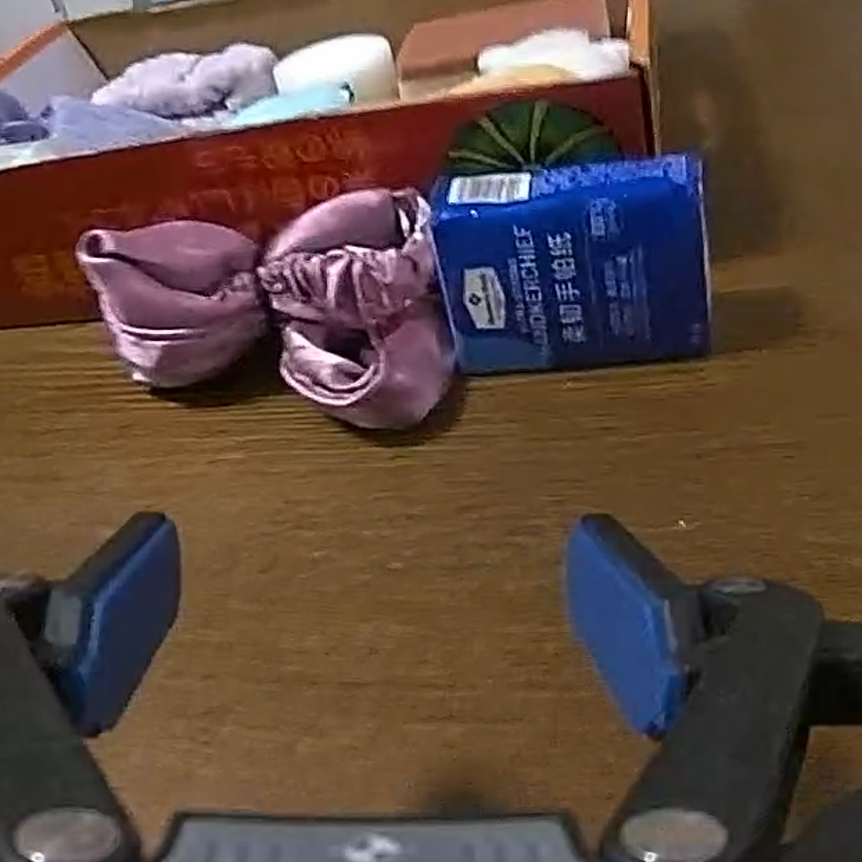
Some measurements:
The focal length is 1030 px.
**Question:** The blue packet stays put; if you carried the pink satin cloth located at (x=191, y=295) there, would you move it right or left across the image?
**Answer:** right

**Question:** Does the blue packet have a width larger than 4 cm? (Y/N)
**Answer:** Y

